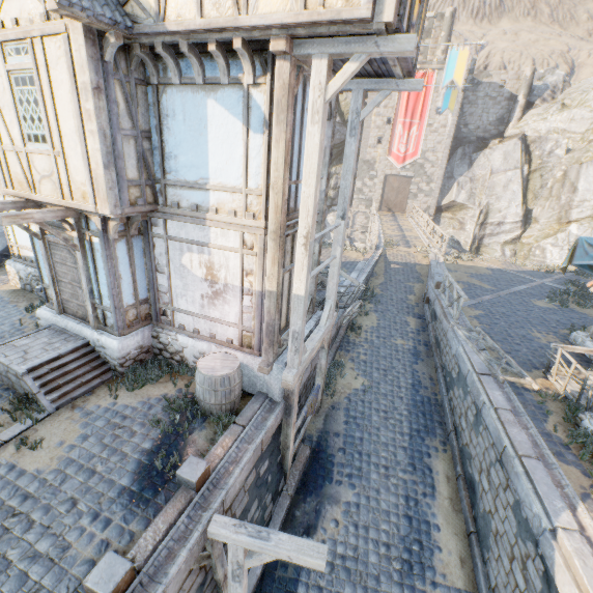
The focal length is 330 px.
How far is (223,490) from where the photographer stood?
216 inches

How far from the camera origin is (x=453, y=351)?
1128 cm

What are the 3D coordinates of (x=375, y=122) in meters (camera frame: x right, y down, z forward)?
(8.25, -18.24, 35.75)

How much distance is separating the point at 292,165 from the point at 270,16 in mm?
2595

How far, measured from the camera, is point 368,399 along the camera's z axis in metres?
11.6

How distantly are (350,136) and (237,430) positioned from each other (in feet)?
22.9

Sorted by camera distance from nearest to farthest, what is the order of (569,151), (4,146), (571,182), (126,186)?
(126,186) → (4,146) → (571,182) → (569,151)

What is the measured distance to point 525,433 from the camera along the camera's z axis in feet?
24.5

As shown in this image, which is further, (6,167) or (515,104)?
(515,104)

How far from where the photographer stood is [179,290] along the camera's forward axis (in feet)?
26.1

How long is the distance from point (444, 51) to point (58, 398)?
4556 cm

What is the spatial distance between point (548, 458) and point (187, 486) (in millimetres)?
7084

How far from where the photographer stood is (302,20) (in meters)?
4.63

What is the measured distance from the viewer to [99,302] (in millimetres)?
7802

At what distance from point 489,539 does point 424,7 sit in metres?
11.3

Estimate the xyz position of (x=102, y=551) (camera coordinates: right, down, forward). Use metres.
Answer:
(-2.78, 3.63, 4.54)

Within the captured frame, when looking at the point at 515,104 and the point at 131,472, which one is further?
the point at 515,104

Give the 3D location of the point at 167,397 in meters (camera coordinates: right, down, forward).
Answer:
(-2.89, 2.26, 7.23)

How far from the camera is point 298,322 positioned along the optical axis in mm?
6806

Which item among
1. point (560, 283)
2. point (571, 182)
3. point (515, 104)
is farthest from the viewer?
point (515, 104)

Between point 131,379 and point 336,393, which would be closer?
point 131,379

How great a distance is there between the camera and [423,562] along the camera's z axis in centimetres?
762

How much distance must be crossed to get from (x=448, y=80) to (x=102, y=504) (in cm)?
824
